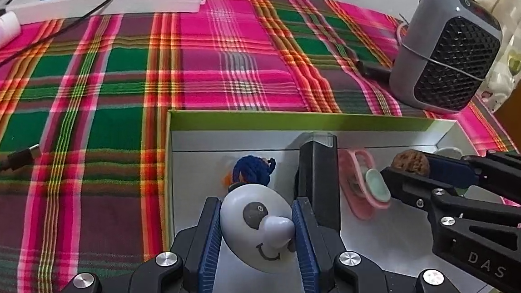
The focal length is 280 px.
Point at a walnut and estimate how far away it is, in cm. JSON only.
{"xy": [410, 162], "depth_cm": 16.2}
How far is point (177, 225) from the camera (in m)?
0.14
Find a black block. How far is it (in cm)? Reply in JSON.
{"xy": [318, 178], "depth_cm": 14.4}
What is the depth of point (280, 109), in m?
0.21
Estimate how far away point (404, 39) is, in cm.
23.1
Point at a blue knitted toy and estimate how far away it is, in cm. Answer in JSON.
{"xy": [252, 169], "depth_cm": 14.7}
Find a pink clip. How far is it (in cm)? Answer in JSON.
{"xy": [361, 185], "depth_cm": 15.6}
